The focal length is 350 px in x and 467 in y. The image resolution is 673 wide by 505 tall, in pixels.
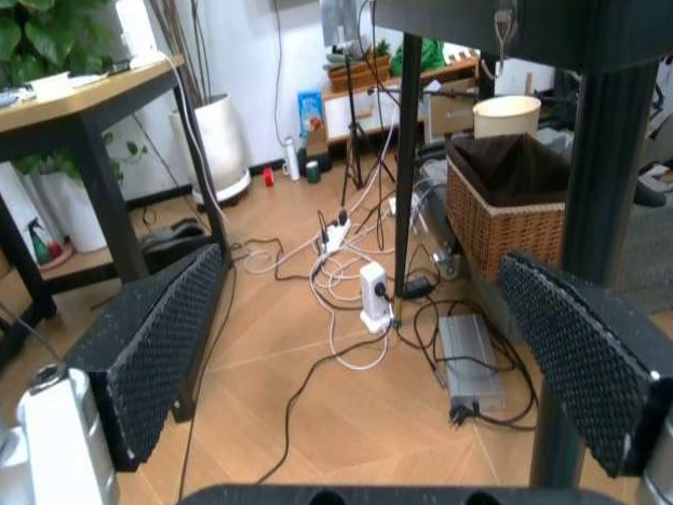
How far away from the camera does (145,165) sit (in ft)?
8.181

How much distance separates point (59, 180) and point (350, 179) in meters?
1.719

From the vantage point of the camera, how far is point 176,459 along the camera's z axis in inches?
38.33

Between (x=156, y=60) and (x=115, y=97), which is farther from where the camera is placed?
(x=156, y=60)

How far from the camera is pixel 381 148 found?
94.16 inches

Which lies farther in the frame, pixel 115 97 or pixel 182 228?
pixel 182 228

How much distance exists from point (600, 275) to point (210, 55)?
8.257ft

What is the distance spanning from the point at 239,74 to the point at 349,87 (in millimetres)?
928

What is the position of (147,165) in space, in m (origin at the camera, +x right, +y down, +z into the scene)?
(-1.356, -0.471, 2.495)

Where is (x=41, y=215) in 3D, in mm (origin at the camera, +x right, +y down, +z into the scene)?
(-1792, -169, 2097)

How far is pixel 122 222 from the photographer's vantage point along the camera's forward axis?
831mm

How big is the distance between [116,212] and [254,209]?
4.436 feet

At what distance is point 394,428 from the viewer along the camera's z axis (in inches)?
36.53

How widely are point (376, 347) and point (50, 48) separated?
6.313ft

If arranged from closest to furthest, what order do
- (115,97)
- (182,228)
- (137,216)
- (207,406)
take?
1. (115,97)
2. (207,406)
3. (182,228)
4. (137,216)

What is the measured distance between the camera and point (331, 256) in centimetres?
161.4

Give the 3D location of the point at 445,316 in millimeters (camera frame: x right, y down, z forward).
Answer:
(370, 161, 1182)

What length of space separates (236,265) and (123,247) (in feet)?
2.853

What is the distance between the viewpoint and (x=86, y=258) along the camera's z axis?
2122 mm

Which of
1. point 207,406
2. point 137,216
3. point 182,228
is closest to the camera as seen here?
point 207,406

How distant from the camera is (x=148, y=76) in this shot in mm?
1073

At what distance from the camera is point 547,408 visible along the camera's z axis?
36.3 cm

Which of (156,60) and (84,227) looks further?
(84,227)
